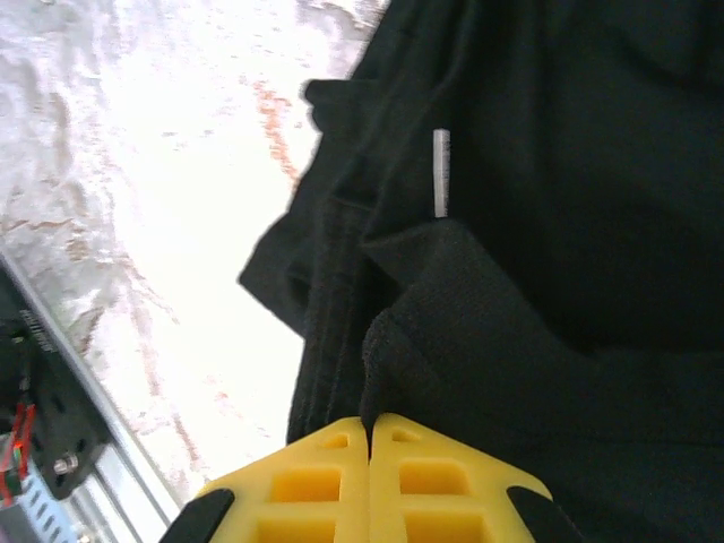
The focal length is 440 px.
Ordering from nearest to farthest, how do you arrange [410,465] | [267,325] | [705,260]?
[410,465] → [705,260] → [267,325]

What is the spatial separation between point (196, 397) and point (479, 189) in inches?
7.61

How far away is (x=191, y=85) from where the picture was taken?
0.256 meters

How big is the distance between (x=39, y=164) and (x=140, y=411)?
20.1 centimetres

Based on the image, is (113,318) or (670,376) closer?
(670,376)

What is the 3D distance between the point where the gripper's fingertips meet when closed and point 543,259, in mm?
102

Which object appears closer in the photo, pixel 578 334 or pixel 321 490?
pixel 321 490

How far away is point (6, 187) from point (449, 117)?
35.8 centimetres

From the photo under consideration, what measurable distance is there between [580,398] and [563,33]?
0.431 ft

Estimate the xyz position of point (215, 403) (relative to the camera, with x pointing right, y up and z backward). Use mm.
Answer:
(-83, -73, -245)

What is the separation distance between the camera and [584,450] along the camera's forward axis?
0.144 metres

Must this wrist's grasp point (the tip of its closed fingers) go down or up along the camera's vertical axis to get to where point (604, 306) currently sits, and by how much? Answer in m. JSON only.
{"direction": "up", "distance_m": 0.023}

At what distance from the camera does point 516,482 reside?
0.064 meters

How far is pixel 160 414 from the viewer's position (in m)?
0.265

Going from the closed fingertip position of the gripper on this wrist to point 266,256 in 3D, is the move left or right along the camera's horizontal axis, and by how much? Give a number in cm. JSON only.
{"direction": "left", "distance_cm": 4.9}

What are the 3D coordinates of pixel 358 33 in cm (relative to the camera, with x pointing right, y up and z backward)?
(-0.3, 11.3, -20.8)

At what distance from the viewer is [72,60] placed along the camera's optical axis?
30.5 cm

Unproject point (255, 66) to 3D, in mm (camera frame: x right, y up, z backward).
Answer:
(-58, 110, -235)

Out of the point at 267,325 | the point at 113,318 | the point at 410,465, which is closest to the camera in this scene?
the point at 410,465

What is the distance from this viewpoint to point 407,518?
5.8 centimetres

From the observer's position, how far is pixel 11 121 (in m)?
0.339

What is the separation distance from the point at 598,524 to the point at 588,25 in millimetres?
175

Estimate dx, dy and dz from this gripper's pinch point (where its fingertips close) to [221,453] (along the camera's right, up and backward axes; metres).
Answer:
(-0.080, -0.065, -0.150)

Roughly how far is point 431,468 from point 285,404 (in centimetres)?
16.5

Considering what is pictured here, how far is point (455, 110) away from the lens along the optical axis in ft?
0.548

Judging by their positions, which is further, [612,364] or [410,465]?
[612,364]

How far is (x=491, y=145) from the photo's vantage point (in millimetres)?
168
